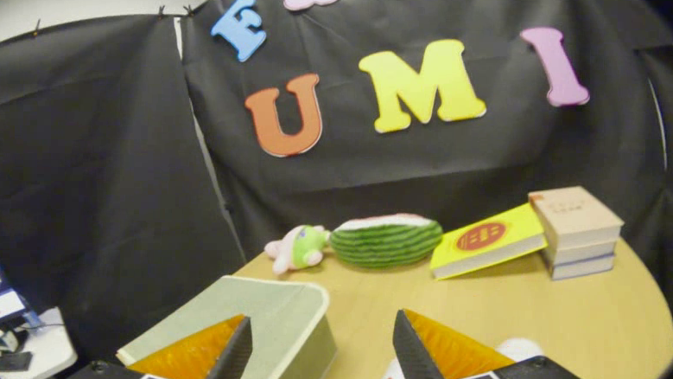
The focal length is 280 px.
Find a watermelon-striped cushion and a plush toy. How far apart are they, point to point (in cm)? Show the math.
Watermelon-striped cushion: at (386, 240), depth ≈ 66.6 cm
Plush toy: at (299, 246), depth ≈ 79.3 cm
Gap in the image plane ≈ 22.2 cm
Depth gap = 79.3 − 66.6 = 12.7 cm
Distance = √(gap in the image plane² + depth gap²) = √(22.2² + 12.7²) = 25.6 cm
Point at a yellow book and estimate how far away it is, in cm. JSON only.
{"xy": [485, 241], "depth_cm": 56.8}
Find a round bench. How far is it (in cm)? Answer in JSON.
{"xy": [538, 305], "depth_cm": 38.7}
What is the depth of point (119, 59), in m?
0.882
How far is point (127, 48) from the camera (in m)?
0.903
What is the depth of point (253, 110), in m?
1.084
